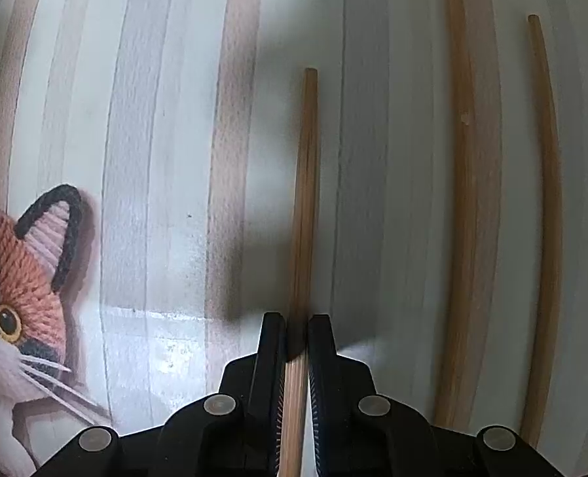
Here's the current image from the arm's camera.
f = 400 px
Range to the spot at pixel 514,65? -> 118 mm.
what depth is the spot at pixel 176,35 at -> 116 mm.
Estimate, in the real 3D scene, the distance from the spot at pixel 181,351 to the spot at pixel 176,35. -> 103 mm.
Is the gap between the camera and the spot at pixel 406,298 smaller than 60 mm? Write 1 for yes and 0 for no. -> 0
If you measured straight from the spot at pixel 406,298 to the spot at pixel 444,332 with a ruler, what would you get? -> 19 mm.
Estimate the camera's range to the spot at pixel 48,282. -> 122 mm.
